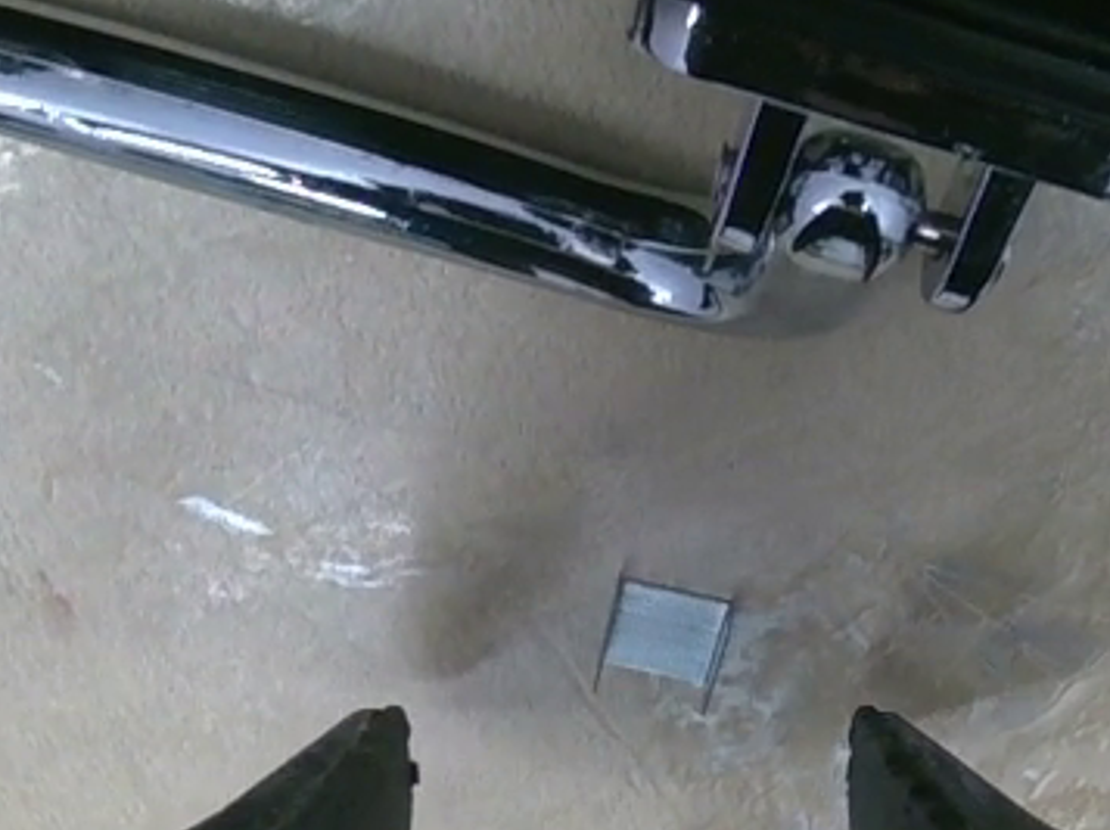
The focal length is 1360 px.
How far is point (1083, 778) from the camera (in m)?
0.156
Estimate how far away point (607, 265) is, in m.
0.115
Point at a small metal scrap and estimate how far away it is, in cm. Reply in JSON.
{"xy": [673, 623], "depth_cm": 14.9}
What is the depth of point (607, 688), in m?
0.155
